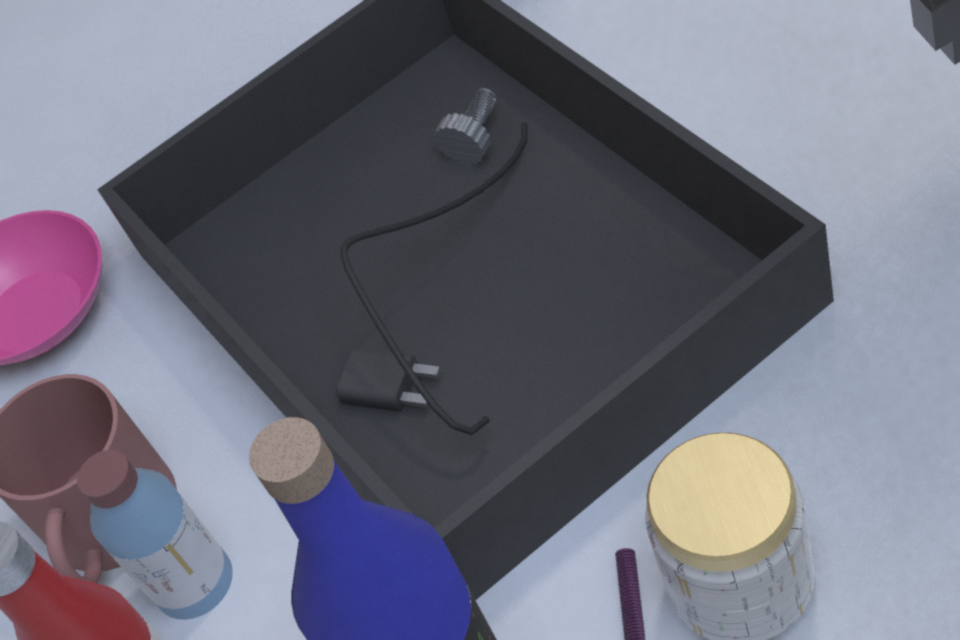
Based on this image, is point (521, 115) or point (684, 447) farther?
point (521, 115)

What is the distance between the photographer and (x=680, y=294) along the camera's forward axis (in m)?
0.99

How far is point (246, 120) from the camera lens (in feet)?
3.64

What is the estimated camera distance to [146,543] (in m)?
0.86

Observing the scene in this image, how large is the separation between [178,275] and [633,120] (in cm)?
31.4

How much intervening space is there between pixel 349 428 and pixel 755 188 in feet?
0.97

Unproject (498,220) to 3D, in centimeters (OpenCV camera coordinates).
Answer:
(1.3, -6.8, 106.2)

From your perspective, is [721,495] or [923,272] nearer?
[721,495]

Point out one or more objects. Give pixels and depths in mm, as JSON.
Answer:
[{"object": "bolt", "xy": [630, 594], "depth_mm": 856}, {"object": "mug", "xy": [54, 457], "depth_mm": 998}]

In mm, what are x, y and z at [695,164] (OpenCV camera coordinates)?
(136, -98, 975)

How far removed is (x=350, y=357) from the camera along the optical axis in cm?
99.8

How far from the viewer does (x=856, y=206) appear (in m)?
1.00

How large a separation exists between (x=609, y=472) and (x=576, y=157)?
0.876 feet

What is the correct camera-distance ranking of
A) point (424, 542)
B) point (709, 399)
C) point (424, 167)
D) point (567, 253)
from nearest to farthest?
point (424, 542) → point (709, 399) → point (567, 253) → point (424, 167)

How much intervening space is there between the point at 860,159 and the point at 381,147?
0.34 m

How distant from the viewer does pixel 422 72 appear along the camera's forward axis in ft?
3.84

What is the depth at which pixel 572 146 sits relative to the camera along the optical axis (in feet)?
3.57

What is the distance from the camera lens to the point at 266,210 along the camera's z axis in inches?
44.23
